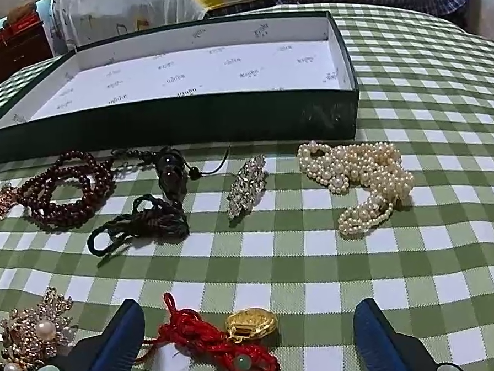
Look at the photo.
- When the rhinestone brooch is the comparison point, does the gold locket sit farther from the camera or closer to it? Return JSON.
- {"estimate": "closer"}
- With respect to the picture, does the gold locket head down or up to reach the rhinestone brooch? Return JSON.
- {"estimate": "up"}
